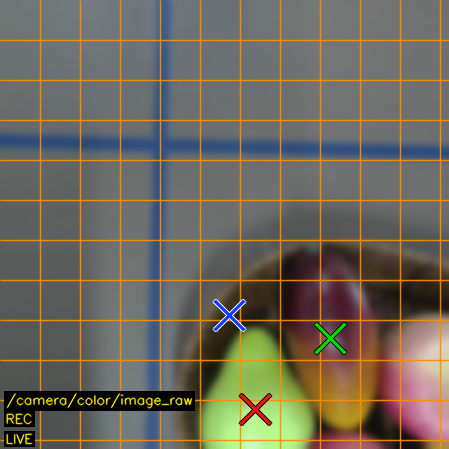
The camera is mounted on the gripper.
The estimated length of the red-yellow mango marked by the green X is 11.8 cm.
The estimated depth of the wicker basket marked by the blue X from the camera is 36.4 cm.
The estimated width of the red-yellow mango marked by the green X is 5.7 cm.
